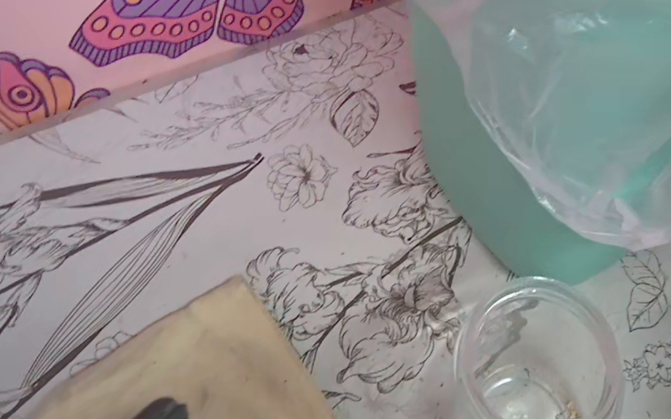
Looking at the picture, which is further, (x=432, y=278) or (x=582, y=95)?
(x=432, y=278)

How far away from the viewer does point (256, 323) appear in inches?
15.91

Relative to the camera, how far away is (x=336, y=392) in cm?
37.9

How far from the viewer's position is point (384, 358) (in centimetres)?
38.4

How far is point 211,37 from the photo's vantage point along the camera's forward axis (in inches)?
23.63

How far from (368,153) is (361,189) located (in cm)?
3.7

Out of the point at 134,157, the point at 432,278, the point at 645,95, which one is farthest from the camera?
the point at 134,157

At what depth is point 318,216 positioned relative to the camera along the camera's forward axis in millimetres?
455

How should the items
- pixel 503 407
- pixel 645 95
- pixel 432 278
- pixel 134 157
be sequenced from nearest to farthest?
pixel 645 95, pixel 503 407, pixel 432 278, pixel 134 157

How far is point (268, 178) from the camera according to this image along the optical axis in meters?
0.487

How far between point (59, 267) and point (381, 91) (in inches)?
11.08

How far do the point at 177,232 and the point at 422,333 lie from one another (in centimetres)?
20.5

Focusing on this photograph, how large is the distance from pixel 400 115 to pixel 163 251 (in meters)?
0.215

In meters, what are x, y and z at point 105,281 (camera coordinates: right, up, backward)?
(-0.157, -0.043, -0.457)

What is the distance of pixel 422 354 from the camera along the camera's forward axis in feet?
1.247

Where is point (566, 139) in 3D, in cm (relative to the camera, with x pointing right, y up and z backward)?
(10.2, 2.8, -22.7)

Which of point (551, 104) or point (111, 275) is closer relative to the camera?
point (551, 104)

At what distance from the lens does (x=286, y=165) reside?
491 mm

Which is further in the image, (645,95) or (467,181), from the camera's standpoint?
(467,181)

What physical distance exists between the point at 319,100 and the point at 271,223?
0.427 feet

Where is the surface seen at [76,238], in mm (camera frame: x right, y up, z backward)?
(-187, -15, -483)

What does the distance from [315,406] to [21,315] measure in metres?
0.220

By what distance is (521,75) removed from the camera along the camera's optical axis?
21.5 centimetres
